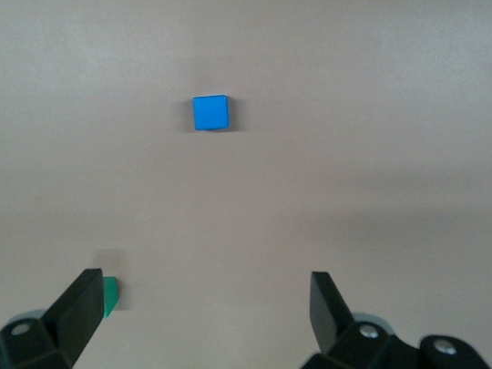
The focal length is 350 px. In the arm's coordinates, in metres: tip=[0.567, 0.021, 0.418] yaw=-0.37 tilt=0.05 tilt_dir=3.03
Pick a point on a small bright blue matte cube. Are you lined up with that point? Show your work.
Small bright blue matte cube: at (210, 108)
Going straight down, the gripper lands at: (237, 155)
Error right in the picture ~ -0.038 m
Error up in the picture ~ 0.076 m
Picture right, in the arm's axes = (cos(yaw), sin(yaw)) = (cos(-0.37), sin(-0.37)) = (0.932, -0.362)
Picture up, in the arm's axes = (-sin(yaw), cos(yaw)) = (0.362, 0.932)
Move = error right * picture right + error up * picture up = -0.038 * (0.932, -0.362) + 0.076 * (0.362, 0.932) = (-0.008, 0.085) m
New position = tip + move = (0.567, 0.021) + (-0.008, 0.085) = (0.559, 0.106) m
Length of the move = sqrt((-0.008)**2 + 0.085**2) = 0.085 m
Lined up (within 0.02 m)? 0.085 >= 0.02, so no
